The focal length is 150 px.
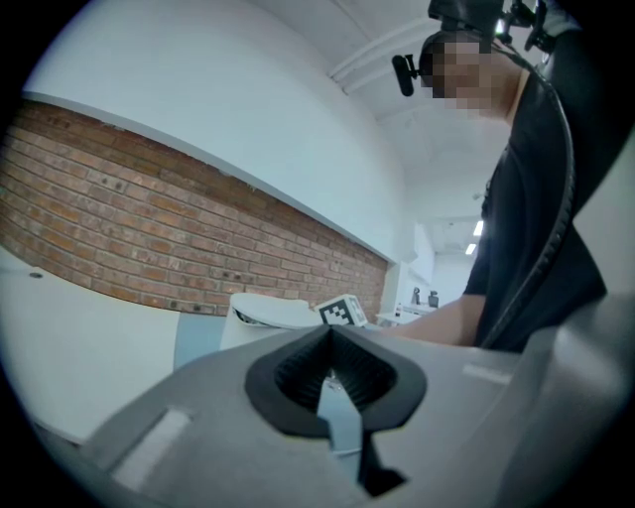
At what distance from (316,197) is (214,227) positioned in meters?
0.561

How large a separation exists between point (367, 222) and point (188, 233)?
125.5 cm

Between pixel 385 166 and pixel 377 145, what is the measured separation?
0.268 meters

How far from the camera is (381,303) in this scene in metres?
1.891

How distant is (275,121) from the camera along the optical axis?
62.4 centimetres

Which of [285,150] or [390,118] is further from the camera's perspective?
[390,118]

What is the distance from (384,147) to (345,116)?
83.6cm

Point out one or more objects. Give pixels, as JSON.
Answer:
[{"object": "kettle", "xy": [264, 316]}]

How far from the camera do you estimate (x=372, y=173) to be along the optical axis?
1.350m

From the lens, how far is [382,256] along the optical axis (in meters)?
1.645

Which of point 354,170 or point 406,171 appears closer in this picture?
point 354,170

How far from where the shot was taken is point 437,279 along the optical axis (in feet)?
16.939

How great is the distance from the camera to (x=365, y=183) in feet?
4.101

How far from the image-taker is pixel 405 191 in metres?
2.083

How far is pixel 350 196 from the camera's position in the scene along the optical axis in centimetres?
109.0

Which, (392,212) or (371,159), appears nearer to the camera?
(371,159)

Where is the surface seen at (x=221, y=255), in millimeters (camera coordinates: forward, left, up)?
(624, 461, -23)

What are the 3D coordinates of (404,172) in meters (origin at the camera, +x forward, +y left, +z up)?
(2.165, -1.416, 1.330)
